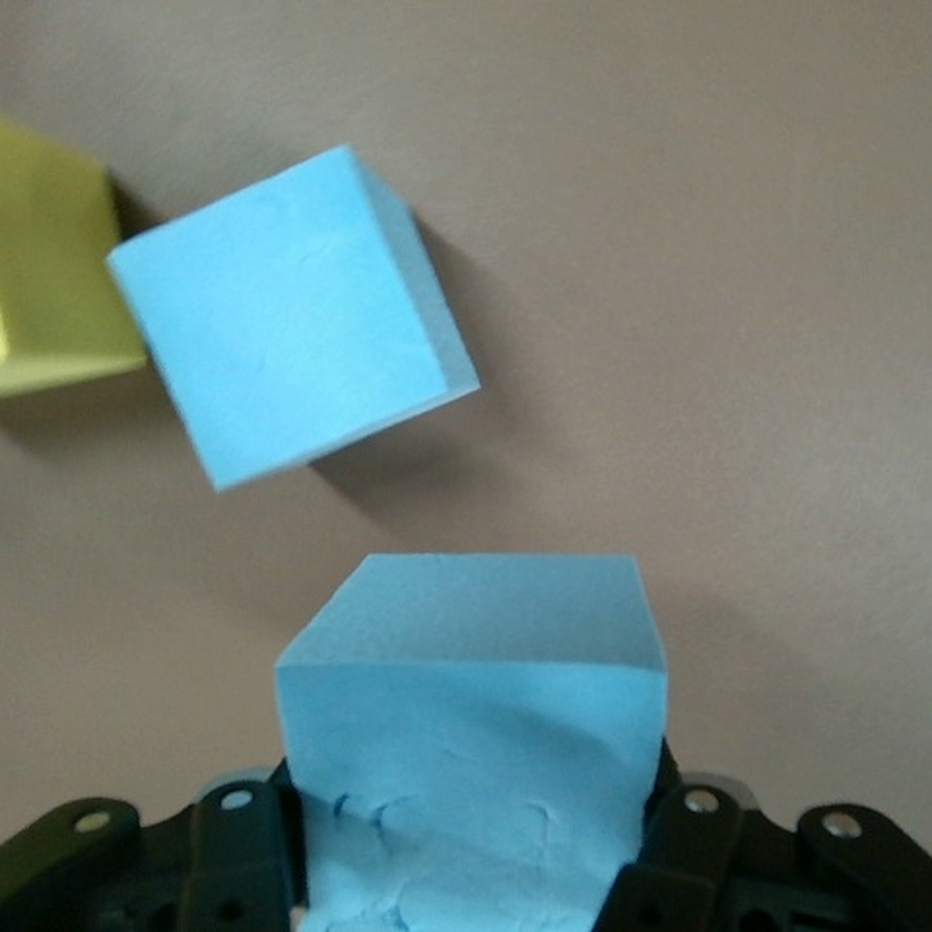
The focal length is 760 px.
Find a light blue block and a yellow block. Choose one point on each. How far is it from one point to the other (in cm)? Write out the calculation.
Light blue block: at (290, 309), depth ≈ 16.9 cm
Yellow block: at (18, 311), depth ≈ 17.9 cm
Gap across the image ≈ 6.9 cm
Depth gap = 17.9 - 16.9 = 1.0 cm
Straight-line distance = sqrt(gap across the image^2 + depth gap^2) = sqrt(6.9^2 + 1.0^2) = 7.0 cm
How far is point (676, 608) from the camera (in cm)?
23.4
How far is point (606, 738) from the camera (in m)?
0.117
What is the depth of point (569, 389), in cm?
22.7
